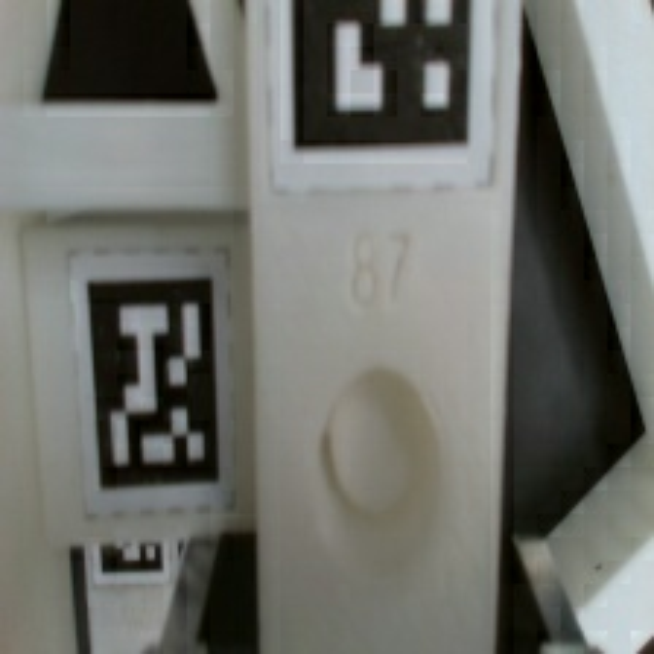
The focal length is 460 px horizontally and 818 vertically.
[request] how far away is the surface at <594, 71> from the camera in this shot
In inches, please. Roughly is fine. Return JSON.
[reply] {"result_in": 6}
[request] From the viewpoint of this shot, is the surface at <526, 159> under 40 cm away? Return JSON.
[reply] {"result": true}
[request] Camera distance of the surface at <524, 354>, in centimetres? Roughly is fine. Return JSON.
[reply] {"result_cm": 19}
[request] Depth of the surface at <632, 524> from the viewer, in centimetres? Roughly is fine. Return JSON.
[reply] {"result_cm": 17}
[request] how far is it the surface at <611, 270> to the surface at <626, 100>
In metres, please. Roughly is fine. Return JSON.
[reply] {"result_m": 0.04}
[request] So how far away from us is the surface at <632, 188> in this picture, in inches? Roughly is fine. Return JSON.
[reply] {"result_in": 6}
